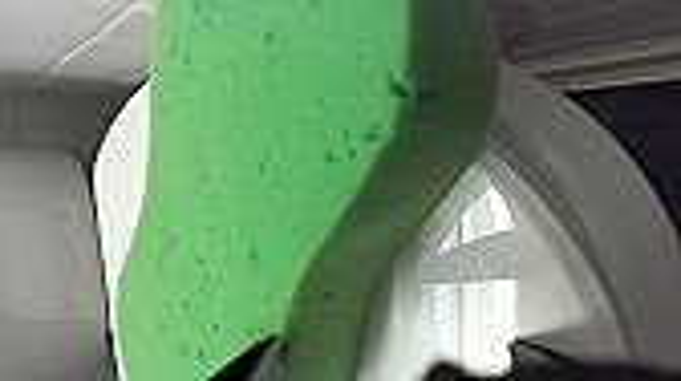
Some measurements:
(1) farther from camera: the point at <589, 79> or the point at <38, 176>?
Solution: point at <38, 176>
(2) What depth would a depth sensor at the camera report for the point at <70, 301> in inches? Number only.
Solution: 18
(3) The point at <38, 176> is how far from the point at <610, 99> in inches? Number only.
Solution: 29
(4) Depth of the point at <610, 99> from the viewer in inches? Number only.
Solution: 17
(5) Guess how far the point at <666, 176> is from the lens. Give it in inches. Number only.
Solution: 16
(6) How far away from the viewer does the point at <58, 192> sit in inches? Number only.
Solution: 19
